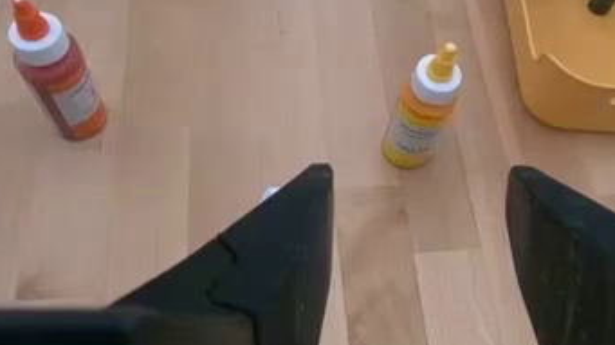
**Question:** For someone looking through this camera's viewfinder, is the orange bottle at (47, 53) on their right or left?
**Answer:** Left

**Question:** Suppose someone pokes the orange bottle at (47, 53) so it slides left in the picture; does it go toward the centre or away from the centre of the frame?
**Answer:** Away from the centre

